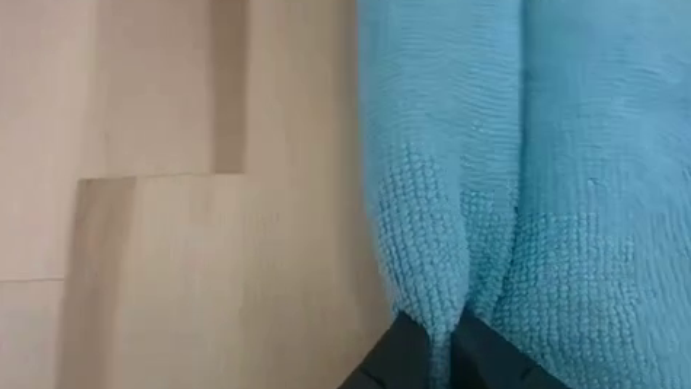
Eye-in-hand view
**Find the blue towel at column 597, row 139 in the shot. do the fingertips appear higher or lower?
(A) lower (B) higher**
(A) lower

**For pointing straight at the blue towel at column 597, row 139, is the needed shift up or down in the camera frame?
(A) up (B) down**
(A) up

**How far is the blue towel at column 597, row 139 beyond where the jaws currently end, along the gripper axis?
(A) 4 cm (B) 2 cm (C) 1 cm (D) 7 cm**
(B) 2 cm

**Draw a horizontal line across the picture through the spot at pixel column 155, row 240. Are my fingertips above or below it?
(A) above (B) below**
(B) below

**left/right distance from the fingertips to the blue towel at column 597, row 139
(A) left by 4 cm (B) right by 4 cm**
(B) right by 4 cm

